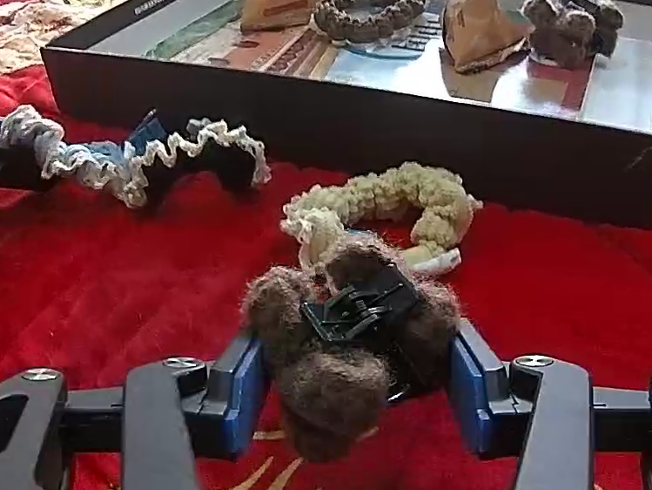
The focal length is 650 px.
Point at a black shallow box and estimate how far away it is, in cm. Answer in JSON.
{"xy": [573, 144], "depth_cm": 23.2}
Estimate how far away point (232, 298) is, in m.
0.215
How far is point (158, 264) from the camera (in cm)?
23.0
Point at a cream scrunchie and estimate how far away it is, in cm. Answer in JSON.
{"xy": [321, 214], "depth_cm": 21.9}
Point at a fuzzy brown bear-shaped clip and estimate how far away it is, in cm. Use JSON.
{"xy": [360, 349], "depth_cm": 12.8}
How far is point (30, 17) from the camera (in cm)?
50.1
